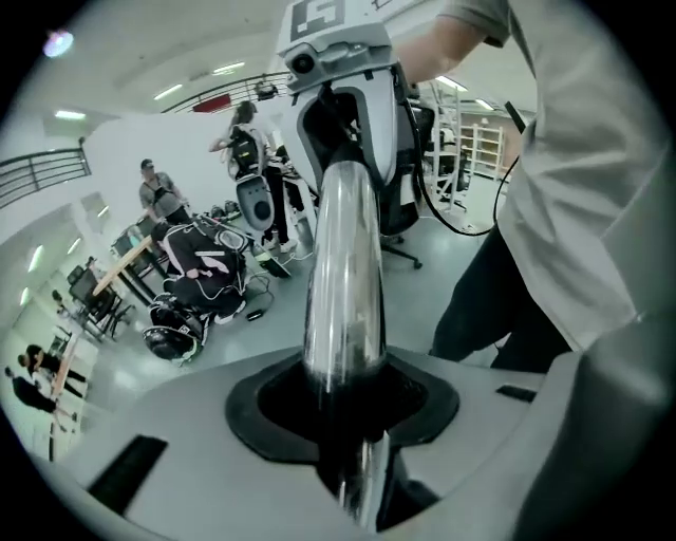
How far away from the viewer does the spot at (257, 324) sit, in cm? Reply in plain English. The camera is separated from the spot at (257, 324) by 104.3 centimeters.
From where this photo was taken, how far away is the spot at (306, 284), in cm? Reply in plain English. From where the picture was taken, the spot at (306, 284) is about 126.7 centimeters away.
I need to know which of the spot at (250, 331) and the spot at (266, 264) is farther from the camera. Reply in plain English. Of the spot at (250, 331) and the spot at (266, 264), the more remote from the camera is the spot at (266, 264).
